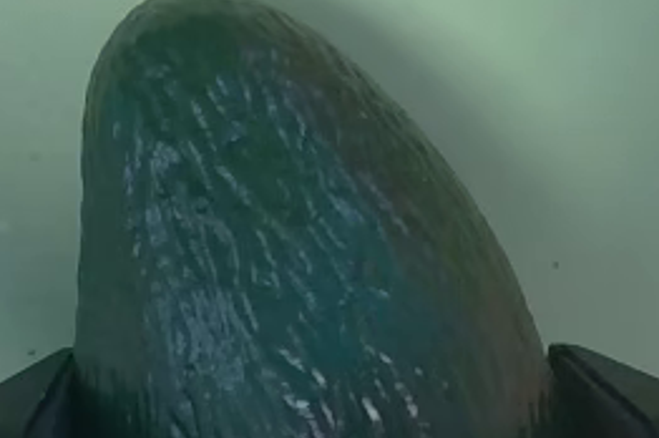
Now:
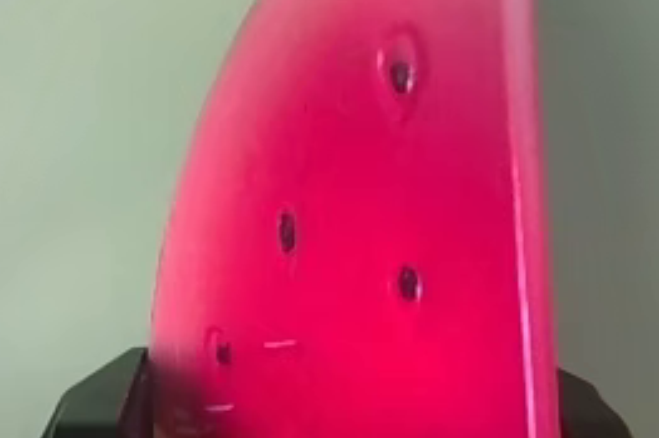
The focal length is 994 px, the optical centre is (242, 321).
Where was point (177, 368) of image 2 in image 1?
moved
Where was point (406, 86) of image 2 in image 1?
out of view
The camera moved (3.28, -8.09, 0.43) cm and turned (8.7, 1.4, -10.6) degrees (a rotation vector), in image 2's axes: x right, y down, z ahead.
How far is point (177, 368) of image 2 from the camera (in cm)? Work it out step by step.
Same point in image 1: it moved, so can't triangulate
Depth ≈ 12.3 cm
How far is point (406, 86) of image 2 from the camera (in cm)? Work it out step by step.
Same point in image 1: out of view, so can't triangulate
Depth ≈ 8.6 cm
